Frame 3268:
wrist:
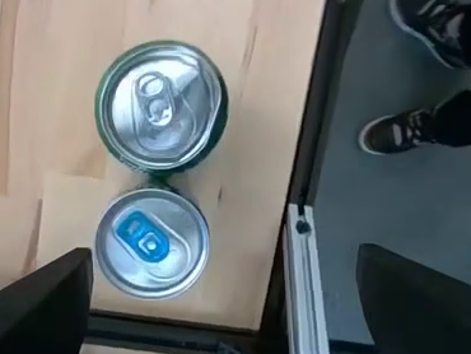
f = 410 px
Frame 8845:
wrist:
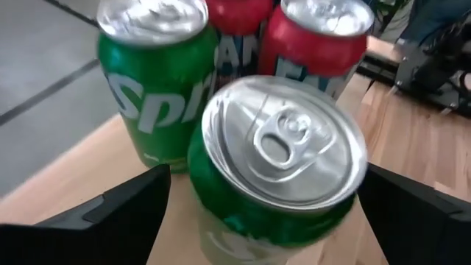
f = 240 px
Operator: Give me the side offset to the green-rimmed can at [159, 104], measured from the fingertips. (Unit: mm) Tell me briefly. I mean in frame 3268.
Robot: Around 20 mm to the left.
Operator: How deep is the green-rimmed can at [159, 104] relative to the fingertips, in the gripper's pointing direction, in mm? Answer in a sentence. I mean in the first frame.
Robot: The green-rimmed can at [159, 104] is 87 mm ahead.
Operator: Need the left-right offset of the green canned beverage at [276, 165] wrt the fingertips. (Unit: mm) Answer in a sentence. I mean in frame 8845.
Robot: It's 3 mm to the right.
